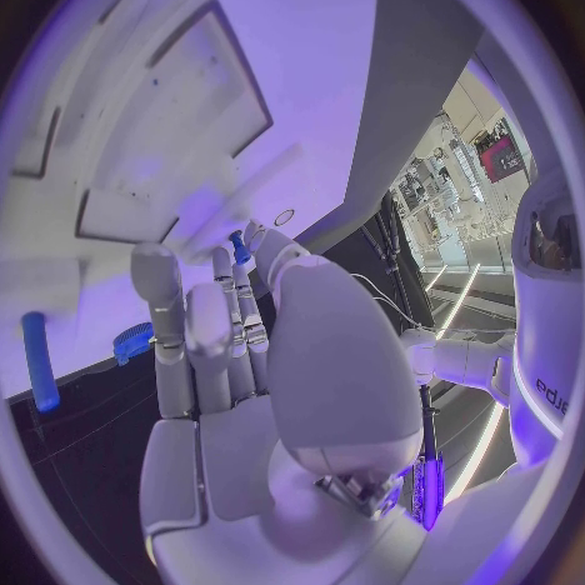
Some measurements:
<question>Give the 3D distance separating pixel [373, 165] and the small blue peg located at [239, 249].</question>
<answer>18.4 centimetres</answer>
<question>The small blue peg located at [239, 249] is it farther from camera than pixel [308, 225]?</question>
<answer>no</answer>
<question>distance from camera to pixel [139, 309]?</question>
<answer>12.7 centimetres</answer>
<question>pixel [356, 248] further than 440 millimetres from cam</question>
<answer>yes</answer>
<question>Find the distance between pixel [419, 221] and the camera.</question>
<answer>279.2 centimetres</answer>
